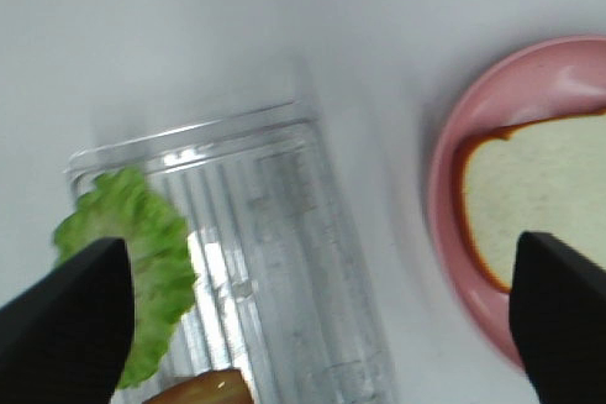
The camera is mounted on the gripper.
The forward distance from the fingertips along the gripper's axis to the round pink plate located at (x=544, y=75) is 258 mm.
The lateral shift required before the jaws line up with the round pink plate located at (x=544, y=75) is 142 mm to the right.
